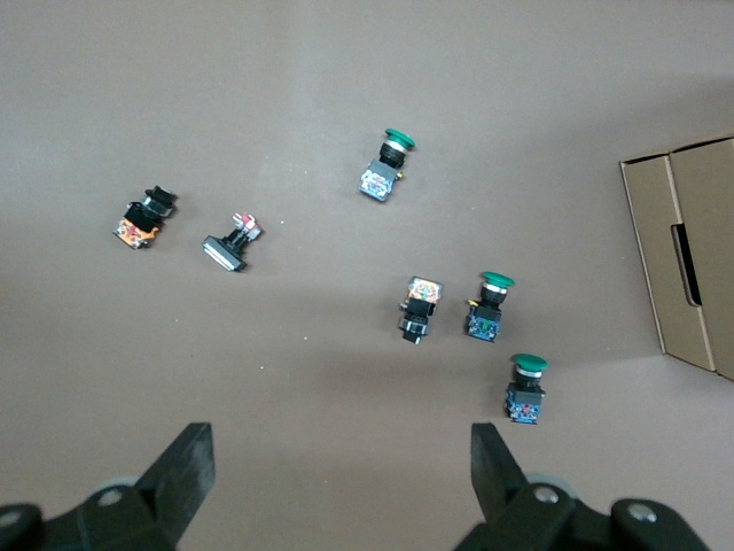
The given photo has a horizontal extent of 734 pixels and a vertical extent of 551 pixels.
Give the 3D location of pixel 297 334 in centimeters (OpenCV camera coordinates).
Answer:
(-8.9, 7.1, 54.9)

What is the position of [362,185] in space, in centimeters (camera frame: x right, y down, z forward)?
(-0.8, -10.5, 50.8)

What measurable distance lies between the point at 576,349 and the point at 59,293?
2.122 ft

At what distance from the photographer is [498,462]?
4.90 inches

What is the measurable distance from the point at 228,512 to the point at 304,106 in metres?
0.523

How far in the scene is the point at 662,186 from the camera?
45.9 centimetres

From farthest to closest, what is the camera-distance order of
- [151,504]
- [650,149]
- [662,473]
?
[662,473] → [650,149] → [151,504]

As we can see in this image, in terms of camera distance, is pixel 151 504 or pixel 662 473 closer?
pixel 151 504

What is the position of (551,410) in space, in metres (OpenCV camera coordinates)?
(0.226, 0.166, 0.552)

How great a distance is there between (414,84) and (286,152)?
0.558 feet

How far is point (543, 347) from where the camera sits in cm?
54.4

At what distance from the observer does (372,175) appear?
0.503 m

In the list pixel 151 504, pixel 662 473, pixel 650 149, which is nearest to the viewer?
pixel 151 504

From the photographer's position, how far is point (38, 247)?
1.788 ft

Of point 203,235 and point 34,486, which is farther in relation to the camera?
point 34,486

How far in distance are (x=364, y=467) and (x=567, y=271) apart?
352 millimetres

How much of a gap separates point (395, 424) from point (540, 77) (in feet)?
1.481

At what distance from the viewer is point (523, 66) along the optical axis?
51.1cm

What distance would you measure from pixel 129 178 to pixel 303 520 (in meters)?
0.484

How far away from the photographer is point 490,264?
53.5cm

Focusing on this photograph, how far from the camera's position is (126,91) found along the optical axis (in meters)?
0.524

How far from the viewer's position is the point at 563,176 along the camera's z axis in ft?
1.714
